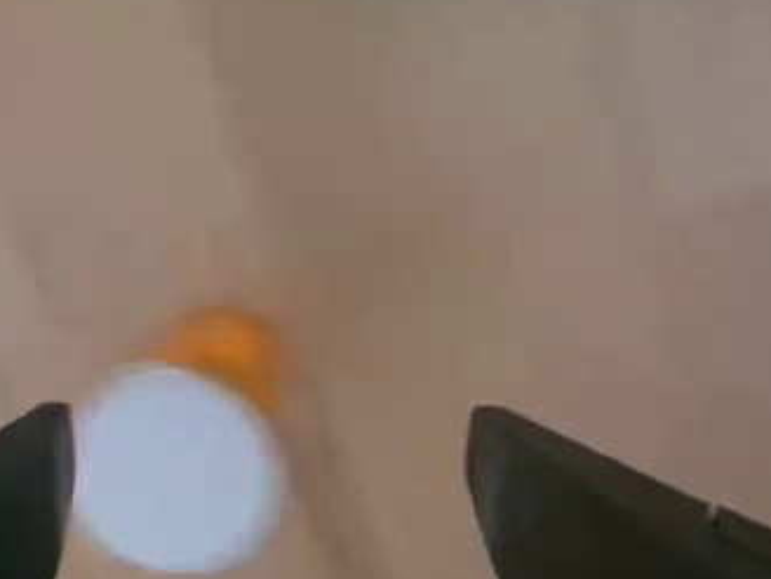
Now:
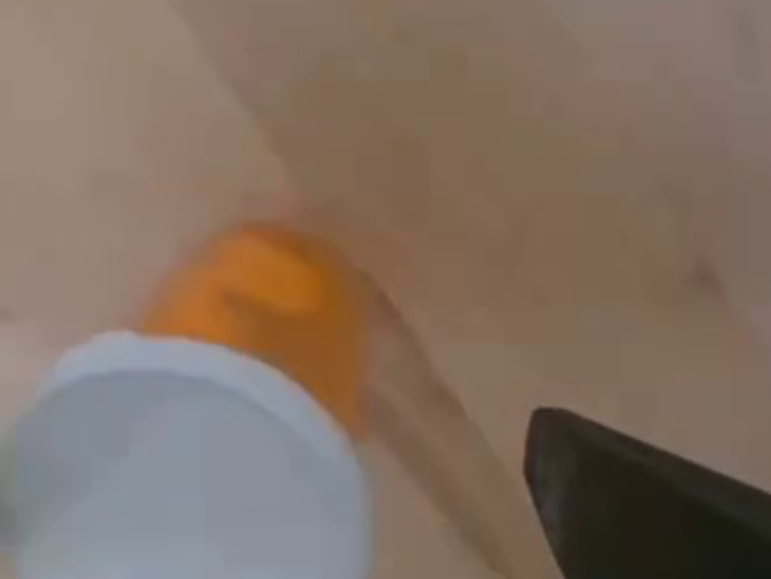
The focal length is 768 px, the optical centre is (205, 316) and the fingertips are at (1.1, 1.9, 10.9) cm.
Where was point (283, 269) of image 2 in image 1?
[243, 341]
